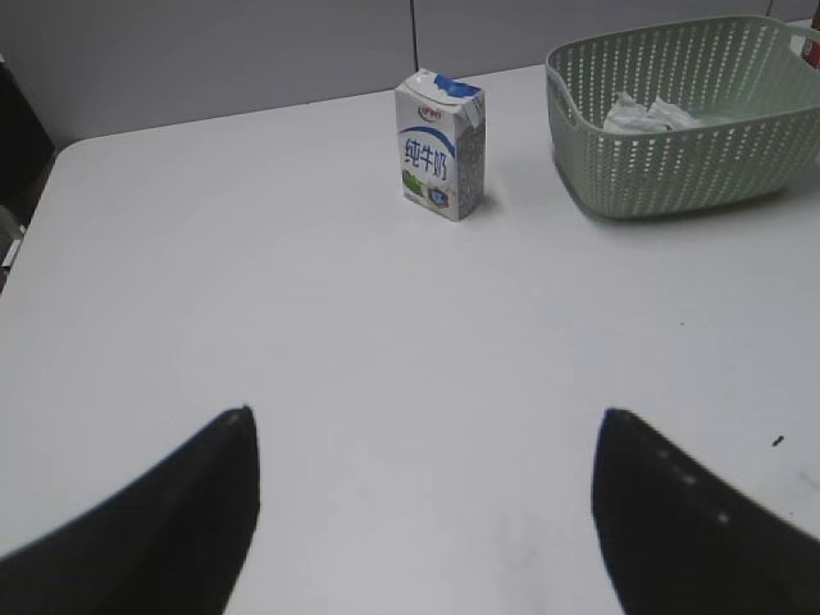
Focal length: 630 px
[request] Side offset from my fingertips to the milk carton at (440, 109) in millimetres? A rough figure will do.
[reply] Right 17 millimeters.
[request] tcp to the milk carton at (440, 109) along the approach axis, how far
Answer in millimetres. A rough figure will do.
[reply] 375 millimeters.
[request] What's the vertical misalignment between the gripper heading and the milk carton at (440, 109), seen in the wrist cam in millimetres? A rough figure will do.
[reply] Up 31 millimeters.
